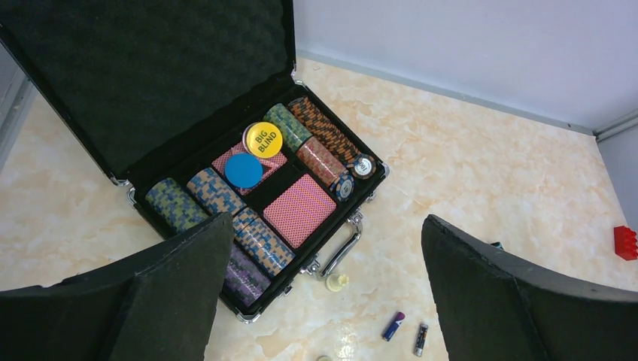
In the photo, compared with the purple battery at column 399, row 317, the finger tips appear higher.
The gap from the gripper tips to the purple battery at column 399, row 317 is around 36 cm.
